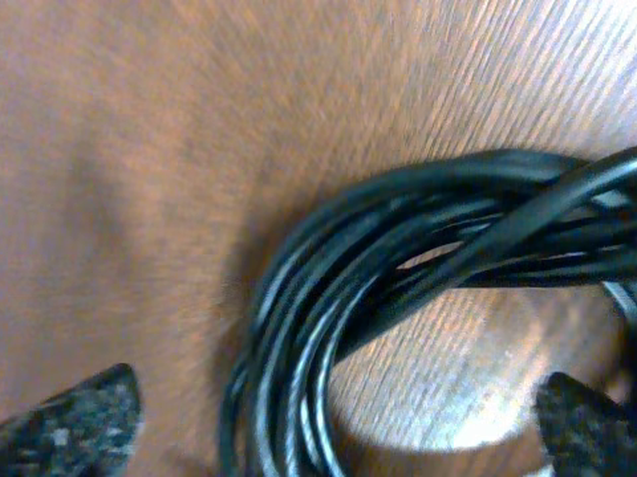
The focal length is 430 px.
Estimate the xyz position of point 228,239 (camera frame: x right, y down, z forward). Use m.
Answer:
(-0.023, 0.000, 0.113)

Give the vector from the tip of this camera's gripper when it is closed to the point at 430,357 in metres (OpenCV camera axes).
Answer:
(0.024, -0.002, 0.018)

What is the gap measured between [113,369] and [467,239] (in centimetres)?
7.9

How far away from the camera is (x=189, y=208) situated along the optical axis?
112 millimetres

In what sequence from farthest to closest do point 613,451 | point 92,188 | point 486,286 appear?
point 92,188 > point 486,286 > point 613,451

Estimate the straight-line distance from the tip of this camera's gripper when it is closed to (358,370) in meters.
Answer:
0.02

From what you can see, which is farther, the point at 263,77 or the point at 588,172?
the point at 263,77

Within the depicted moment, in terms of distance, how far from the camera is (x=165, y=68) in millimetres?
104

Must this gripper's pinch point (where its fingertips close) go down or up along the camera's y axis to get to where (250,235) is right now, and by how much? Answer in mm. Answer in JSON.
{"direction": "up", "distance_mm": 35}

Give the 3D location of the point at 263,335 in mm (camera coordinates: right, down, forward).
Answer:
(-13, 24, 106)

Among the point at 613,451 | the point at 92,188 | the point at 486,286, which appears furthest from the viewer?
the point at 92,188

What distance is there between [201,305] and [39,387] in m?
0.06

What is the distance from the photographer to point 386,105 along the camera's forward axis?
9.8 centimetres

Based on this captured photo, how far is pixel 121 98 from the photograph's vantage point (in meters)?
0.11

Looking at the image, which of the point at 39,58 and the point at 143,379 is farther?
the point at 143,379

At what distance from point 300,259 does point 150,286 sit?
0.05 meters

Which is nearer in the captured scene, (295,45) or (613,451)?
(613,451)

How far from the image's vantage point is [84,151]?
0.11 m

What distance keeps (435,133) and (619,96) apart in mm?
41

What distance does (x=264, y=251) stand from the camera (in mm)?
112

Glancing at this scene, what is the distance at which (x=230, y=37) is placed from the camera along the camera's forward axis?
100 millimetres

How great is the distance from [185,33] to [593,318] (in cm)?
12.1

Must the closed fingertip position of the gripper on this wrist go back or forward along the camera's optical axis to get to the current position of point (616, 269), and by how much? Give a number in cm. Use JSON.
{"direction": "back", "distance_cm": 2.2}

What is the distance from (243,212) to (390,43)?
2.10 inches

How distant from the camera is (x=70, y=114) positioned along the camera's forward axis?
0.363 ft

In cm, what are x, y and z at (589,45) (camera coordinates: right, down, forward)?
(5.9, -4.2, 8.8)

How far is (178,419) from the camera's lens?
0.430ft
